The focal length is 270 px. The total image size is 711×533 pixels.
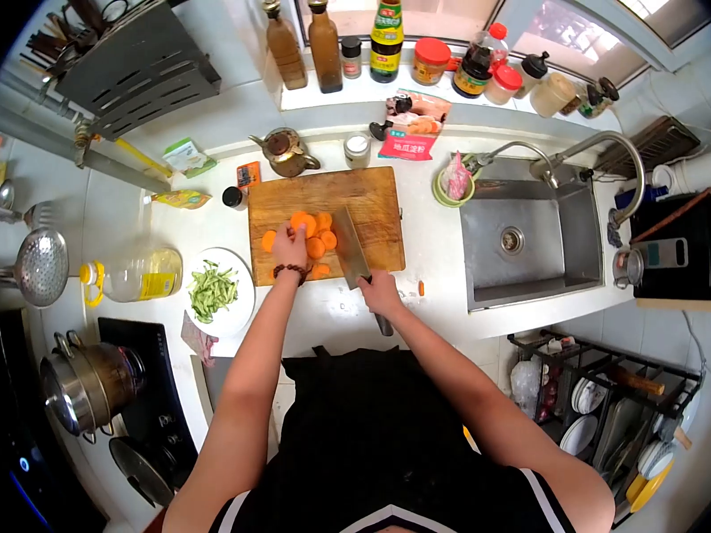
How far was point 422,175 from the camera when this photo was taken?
0.688 meters

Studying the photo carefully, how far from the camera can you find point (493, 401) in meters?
0.326

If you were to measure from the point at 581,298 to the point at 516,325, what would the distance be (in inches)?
10.27

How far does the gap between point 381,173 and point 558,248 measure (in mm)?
789

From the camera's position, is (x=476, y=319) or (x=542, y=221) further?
(x=542, y=221)

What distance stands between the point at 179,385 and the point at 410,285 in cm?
80.6

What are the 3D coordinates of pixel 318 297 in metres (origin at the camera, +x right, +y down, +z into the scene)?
(-0.096, 0.080, 0.708)

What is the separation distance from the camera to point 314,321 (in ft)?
2.258

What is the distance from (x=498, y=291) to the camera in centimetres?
98.1

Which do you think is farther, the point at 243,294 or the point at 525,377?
the point at 525,377

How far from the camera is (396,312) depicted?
503 mm

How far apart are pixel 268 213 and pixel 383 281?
0.349 metres

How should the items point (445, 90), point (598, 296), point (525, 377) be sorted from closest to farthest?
point (445, 90) < point (598, 296) < point (525, 377)

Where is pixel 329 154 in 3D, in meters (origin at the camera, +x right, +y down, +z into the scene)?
(-0.074, -0.307, 0.703)

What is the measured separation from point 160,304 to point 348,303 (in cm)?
60.0

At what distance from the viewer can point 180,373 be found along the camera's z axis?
70.1 cm

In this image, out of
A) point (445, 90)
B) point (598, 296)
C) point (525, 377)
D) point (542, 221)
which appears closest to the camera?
point (445, 90)

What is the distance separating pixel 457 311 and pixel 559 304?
37.0 cm

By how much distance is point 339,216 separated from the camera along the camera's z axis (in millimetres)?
628

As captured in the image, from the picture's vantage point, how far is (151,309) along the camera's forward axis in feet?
2.328

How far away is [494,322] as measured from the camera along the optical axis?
0.694 m

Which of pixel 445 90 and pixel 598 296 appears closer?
pixel 445 90

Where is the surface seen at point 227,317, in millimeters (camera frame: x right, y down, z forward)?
(-357, 143, 691)
